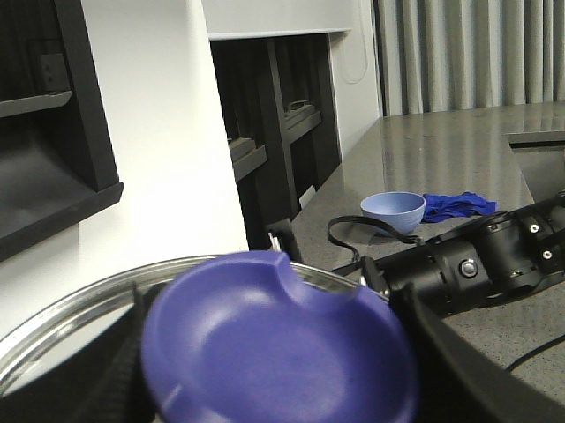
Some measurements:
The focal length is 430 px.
**Question:** What is the distance between the camera and the point at (x=50, y=325)?
[A] 0.5 ft
[B] 0.9 ft
**Answer:** [A] 0.5 ft

**Question:** Work out whether the point at (x=433, y=364) or the point at (x=371, y=88) is the more distant one.
[A] the point at (x=433, y=364)
[B] the point at (x=371, y=88)
**Answer:** [B] the point at (x=371, y=88)

**Question:** For this image, determine the depth of the point at (x=306, y=241).
[A] 5.8 ft
[B] 9.9 ft
[C] 3.5 ft
**Answer:** [C] 3.5 ft

**Question:** Who's closer to the camera, the point at (x=546, y=154) or the point at (x=357, y=108)?
[A] the point at (x=546, y=154)
[B] the point at (x=357, y=108)
**Answer:** [A] the point at (x=546, y=154)

**Question:** How far back from the lens is the point at (x=385, y=100)?
[A] 8.7 ft
[B] 16.0 ft
[C] 4.7 ft
**Answer:** [A] 8.7 ft

**Question:** How far is the point at (x=385, y=100) located from the point at (x=371, y=88)?
[A] 0.4 ft
[B] 0.2 ft
**Answer:** [A] 0.4 ft

